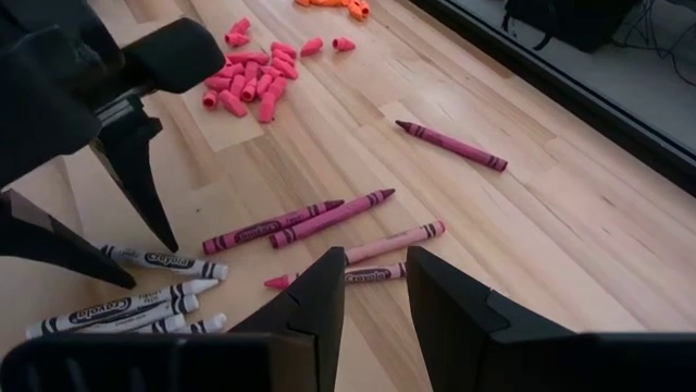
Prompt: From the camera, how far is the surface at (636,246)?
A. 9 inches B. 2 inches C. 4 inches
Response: A

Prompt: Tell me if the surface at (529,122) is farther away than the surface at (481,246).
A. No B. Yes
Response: B

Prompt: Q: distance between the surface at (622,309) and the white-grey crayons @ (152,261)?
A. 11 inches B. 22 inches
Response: A

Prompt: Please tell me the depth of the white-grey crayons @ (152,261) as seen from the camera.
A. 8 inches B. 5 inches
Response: A

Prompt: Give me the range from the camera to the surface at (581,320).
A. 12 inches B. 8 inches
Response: B

